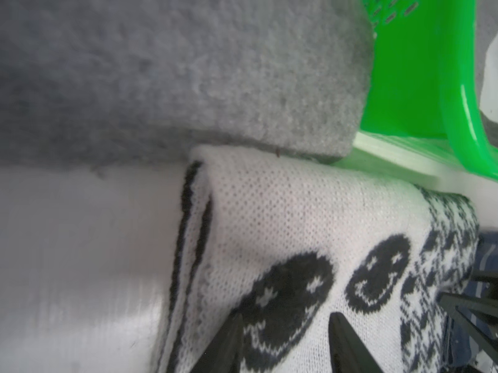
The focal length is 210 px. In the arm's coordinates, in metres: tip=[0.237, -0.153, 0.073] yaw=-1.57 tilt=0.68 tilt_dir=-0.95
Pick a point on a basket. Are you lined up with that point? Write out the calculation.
Basket: at (439, 36)
Going straight down, the gripper lands at: (262, 305)
Gap right in the picture ≈ 0.056 m
Gap up in the picture ≈ 0.107 m
Picture right, in the arm's axes = (cos(yaw), sin(yaw)) = (cos(-1.57), sin(-1.57)) = (0.001, -1.000)
Picture up, in the arm's axes = (-sin(yaw), cos(yaw)) = (1.000, 0.001)
Move = gap right * picture right + gap up * picture up = 0.056 * (0.001, -1.000) + 0.107 * (1.000, 0.001) = (0.107, -0.056) m
Goal = tip + move = (0.237, -0.153) + (0.107, -0.056) = (0.344, -0.209) m
Distance to move = sqrt(0.107^2 + (-0.056)^2) = 0.121 m
Lined up (within 0.02 m)? 0.121 >= 0.02, so no
